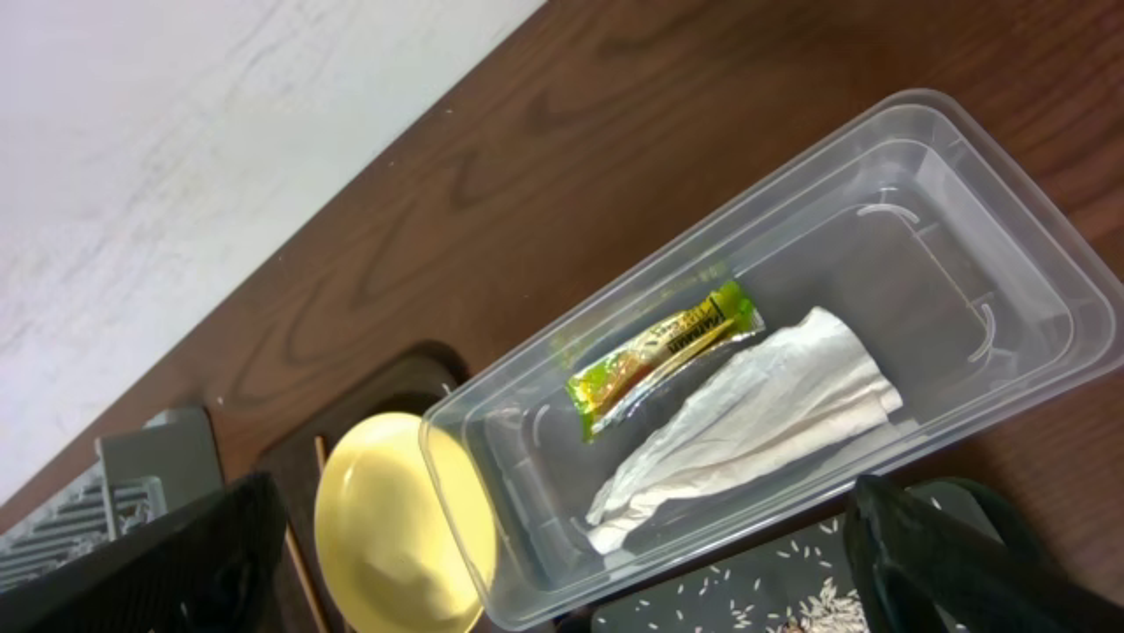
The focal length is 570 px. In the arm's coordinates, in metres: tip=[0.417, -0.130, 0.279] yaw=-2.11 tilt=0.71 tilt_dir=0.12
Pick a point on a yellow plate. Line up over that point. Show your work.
Yellow plate: at (392, 563)
Where the gripper would land: (772, 422)
Error right in the image ≈ -0.306 m
Error up in the image ≈ -0.128 m
Image right, in the arm's axes = (cos(yaw), sin(yaw)) = (cos(-2.11), sin(-2.11)) = (-0.513, -0.858)
Image up, in the arm's axes = (-sin(yaw), cos(yaw)) = (0.858, -0.513)
Move = error right · image right + error up · image up = -0.306 · (-0.513, -0.858) + (-0.128) · (0.858, -0.513) = (0.047, 0.328) m
New position = tip + move = (0.417, -0.130) + (0.047, 0.328) = (0.464, 0.198) m
Distance to move = √(0.047² + 0.328²) = 0.331 m
Lined up already (within 0.02 m)? 0.331 ≥ 0.02, so no
